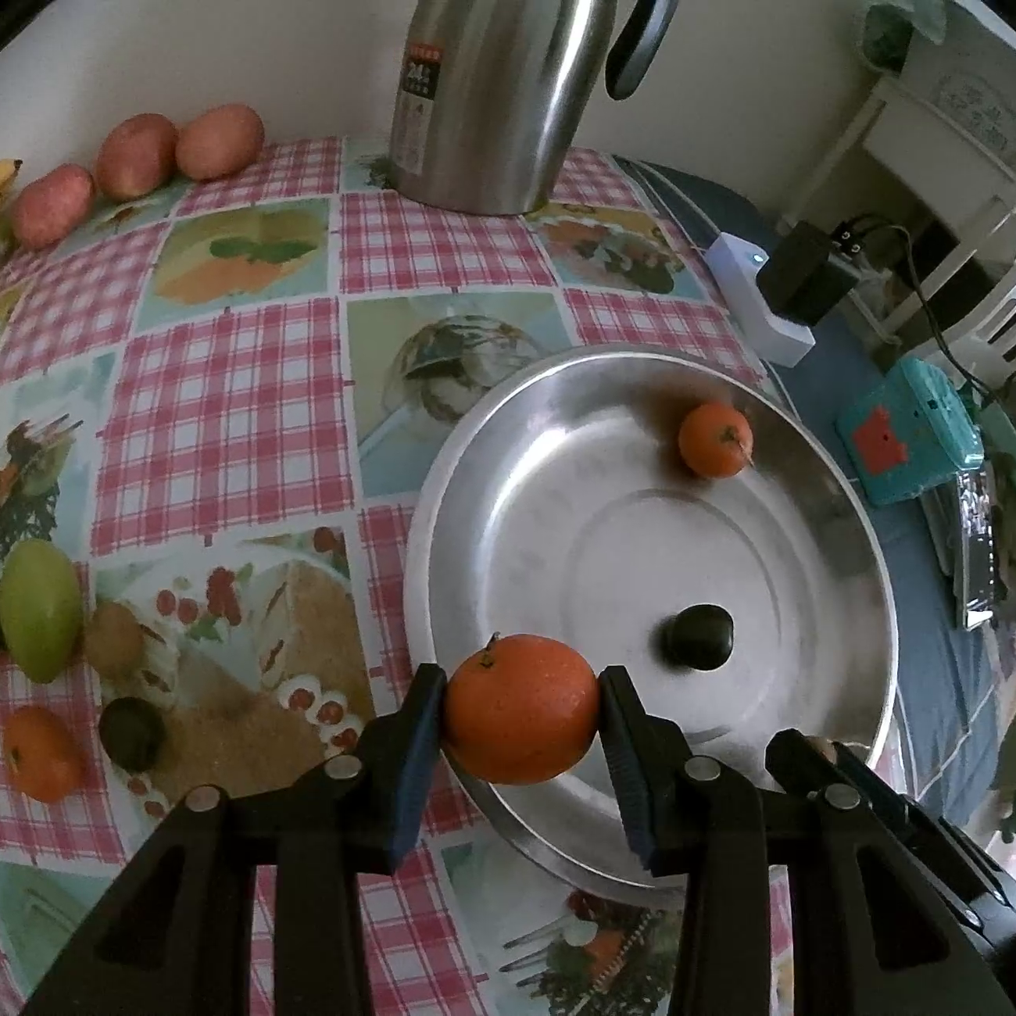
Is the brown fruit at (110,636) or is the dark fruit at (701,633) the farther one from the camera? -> the dark fruit
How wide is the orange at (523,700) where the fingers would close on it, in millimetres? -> ~36 mm
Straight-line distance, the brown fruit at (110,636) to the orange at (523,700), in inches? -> ~5.7 in
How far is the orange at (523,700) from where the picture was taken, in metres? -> ~0.103 m
